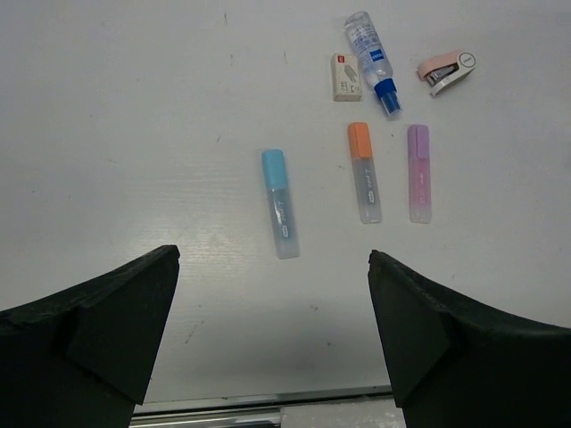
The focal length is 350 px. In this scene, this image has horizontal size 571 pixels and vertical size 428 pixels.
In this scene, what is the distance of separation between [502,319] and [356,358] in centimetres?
31.9

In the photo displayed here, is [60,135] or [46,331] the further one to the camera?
[60,135]

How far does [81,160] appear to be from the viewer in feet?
1.216

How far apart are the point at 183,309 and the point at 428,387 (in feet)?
1.009

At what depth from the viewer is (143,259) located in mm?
126

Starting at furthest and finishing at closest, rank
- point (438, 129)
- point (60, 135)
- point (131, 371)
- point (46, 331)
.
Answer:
point (438, 129) → point (60, 135) → point (131, 371) → point (46, 331)

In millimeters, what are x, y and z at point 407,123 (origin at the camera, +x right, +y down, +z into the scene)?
(148, -114, 425)

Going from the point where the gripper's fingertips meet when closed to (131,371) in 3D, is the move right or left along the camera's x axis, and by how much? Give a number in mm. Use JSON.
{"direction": "left", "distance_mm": 42}

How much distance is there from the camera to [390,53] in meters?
0.440

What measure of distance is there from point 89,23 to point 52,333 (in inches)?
17.70

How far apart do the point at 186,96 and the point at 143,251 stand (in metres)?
0.180

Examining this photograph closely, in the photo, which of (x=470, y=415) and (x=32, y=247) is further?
(x=32, y=247)

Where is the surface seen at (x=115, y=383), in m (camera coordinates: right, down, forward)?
(-0.048, 0.047, 0.097)

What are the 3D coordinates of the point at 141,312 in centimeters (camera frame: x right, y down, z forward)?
(-4.7, 3.1, 11.4)

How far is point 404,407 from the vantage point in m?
0.103

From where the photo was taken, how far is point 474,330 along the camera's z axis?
0.215ft

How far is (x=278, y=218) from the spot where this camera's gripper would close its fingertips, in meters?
0.222

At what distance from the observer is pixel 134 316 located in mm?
109

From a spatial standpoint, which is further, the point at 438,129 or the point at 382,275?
the point at 438,129

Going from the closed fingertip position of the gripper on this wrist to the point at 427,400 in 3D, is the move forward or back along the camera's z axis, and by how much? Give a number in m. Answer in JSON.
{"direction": "back", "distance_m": 0.063}

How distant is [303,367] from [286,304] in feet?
0.217

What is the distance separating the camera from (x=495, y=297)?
0.396 m

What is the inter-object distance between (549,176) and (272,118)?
1.157 ft

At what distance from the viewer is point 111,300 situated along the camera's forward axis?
0.311ft

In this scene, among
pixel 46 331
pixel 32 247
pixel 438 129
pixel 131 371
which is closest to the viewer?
pixel 46 331

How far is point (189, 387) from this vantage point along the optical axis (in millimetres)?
342

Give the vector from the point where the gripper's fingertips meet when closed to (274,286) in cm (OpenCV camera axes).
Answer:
(-0.6, 5.7, 22.0)
